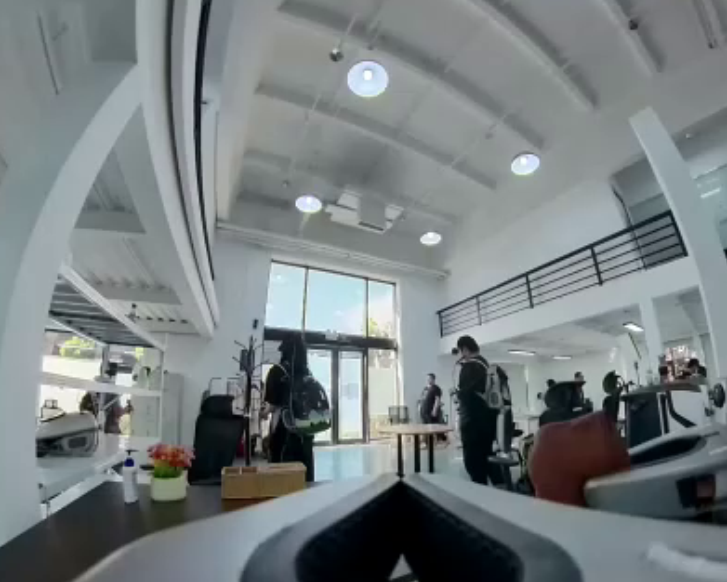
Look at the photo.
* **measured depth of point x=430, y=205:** 239.3 in.
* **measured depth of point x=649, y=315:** 111.1 in.
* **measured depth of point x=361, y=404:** 226.0 in.
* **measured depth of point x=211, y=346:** 188.3 in.
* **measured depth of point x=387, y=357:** 249.1 in.
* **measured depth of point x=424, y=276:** 282.3 in.
